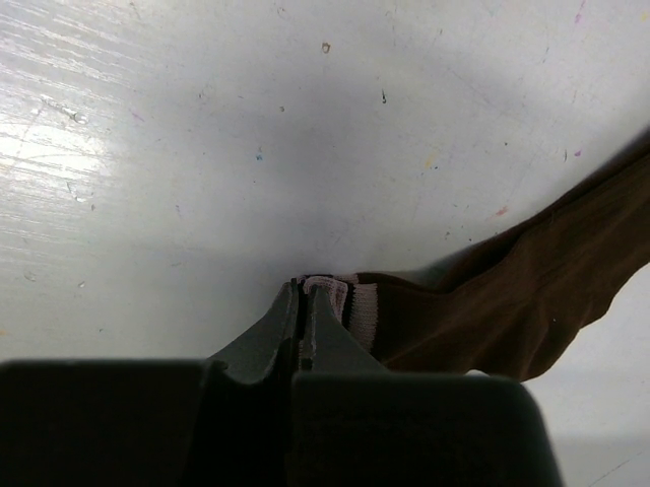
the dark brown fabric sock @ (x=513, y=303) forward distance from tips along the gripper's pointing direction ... 2.1 cm
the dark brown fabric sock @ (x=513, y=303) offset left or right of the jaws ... right 9.8 cm
